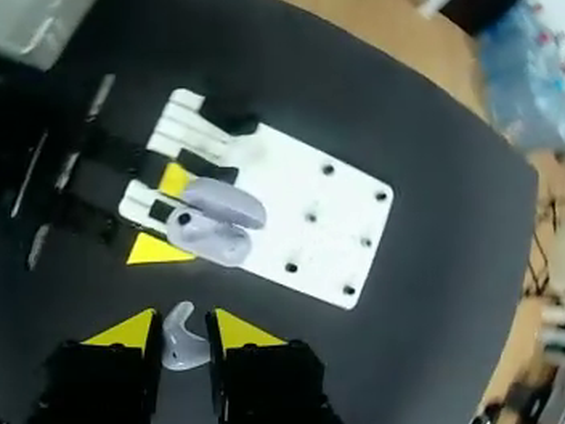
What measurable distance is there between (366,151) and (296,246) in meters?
0.154

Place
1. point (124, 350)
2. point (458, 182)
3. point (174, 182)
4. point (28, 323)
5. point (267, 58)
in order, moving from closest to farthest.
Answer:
point (124, 350) < point (174, 182) < point (28, 323) < point (267, 58) < point (458, 182)

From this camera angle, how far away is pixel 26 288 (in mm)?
296

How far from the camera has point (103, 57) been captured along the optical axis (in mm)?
337

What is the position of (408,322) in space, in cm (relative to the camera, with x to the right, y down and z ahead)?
(18.1, 15.0, 43.3)

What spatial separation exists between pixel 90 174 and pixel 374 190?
0.338m

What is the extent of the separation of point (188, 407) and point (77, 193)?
0.926 feet

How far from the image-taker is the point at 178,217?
0.591 ft

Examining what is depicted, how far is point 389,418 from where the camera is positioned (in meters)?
0.423

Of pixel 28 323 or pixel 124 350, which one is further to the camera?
pixel 28 323

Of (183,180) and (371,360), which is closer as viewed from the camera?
(183,180)

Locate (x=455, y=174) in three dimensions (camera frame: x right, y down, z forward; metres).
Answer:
(0.269, -0.052, 0.473)

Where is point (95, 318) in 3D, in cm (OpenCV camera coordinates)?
(-19.9, 12.3, 32.0)

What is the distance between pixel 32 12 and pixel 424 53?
1.630m

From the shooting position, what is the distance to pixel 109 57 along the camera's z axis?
34.0 cm

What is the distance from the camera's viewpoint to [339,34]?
43.2 cm

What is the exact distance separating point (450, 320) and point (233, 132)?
416mm

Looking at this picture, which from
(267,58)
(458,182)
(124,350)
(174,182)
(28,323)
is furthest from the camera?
(458,182)

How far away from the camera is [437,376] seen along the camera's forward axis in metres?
0.450

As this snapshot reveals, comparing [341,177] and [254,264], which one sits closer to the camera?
[254,264]

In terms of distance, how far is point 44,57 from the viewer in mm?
288

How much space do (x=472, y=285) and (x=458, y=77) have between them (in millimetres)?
1439

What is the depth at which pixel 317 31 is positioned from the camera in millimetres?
422
